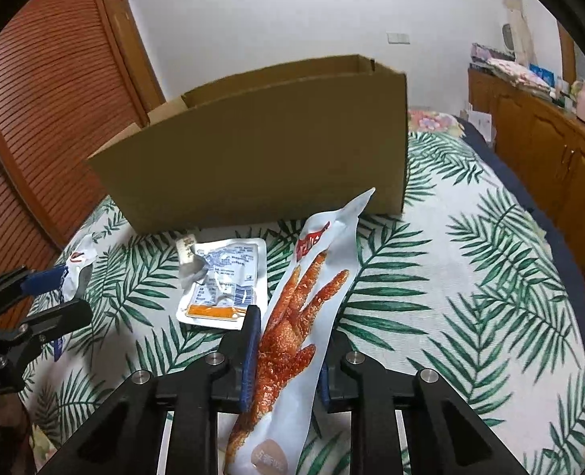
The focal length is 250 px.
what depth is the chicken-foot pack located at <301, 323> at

98 mm.

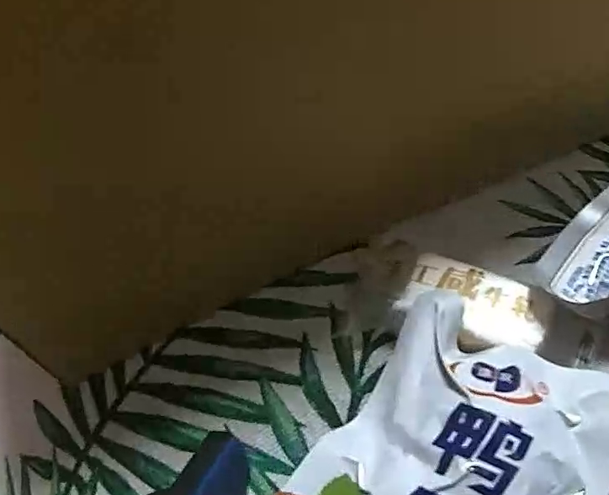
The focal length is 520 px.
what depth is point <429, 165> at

142 mm.

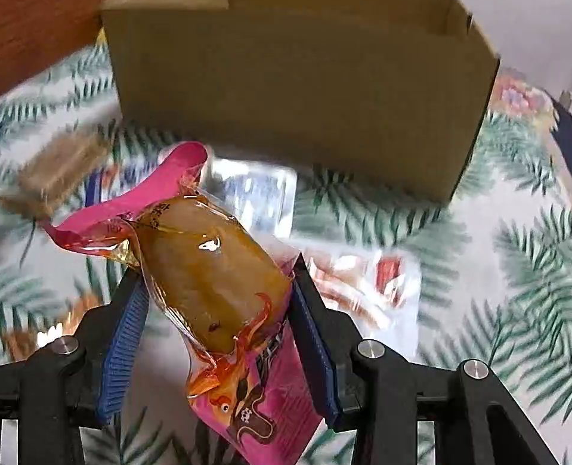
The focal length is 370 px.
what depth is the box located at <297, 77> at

236 mm.

